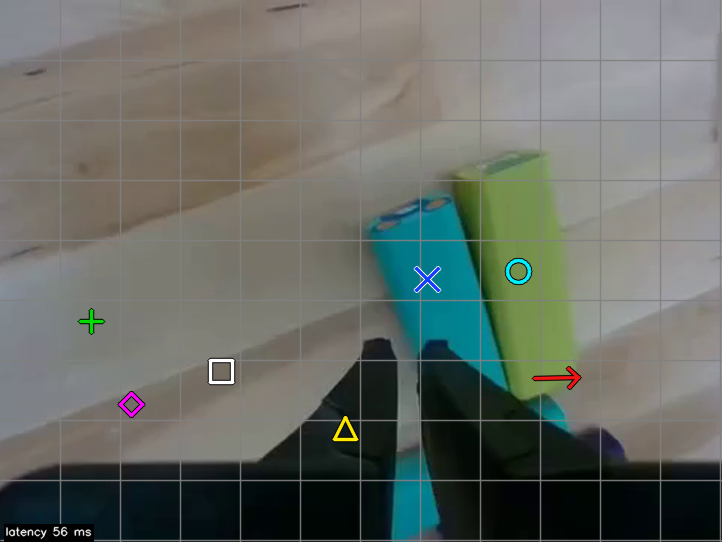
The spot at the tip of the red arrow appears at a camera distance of 180 millimetres.
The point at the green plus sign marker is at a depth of 132 millimetres.
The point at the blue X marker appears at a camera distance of 136 millimetres.
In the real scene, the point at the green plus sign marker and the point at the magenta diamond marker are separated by 28 millimetres, point to point.
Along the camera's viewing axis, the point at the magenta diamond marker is 143 millimetres out.
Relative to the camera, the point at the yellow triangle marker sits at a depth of 66 millimetres.
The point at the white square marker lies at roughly 146 millimetres from the camera.
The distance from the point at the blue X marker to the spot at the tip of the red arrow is 85 millimetres.
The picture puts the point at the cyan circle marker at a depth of 144 millimetres.
